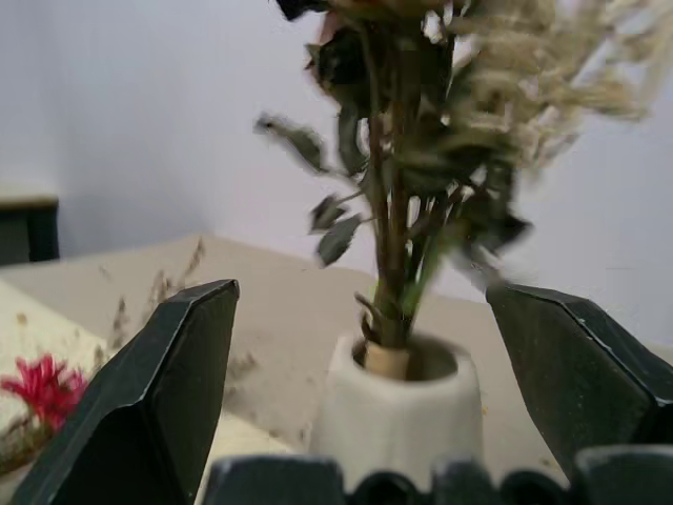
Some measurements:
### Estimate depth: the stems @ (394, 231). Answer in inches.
5.5 in, roughly.

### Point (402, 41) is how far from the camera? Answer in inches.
The camera is 4.7 in from point (402, 41).

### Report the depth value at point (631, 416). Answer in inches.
It's roughly 2.4 in from the lens.

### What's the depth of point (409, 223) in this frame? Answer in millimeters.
I'd say 138 mm.

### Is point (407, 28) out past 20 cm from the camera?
no

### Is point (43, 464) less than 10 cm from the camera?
yes

